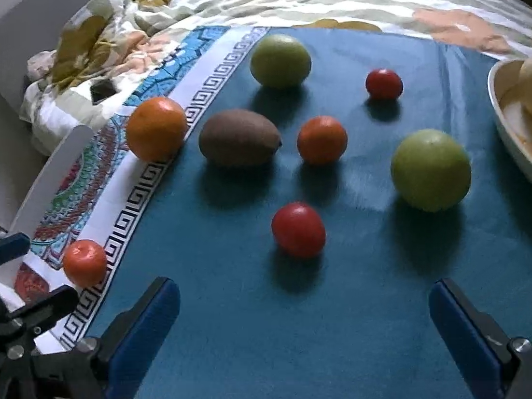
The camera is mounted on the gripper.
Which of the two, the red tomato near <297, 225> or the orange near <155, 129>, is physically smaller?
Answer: red tomato
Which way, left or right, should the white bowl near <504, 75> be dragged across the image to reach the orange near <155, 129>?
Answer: left
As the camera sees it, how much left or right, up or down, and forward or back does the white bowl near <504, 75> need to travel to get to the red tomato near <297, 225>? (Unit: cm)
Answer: left: 20.2, down: 13.7, back: 5.4
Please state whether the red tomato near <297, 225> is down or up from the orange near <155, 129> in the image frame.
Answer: down
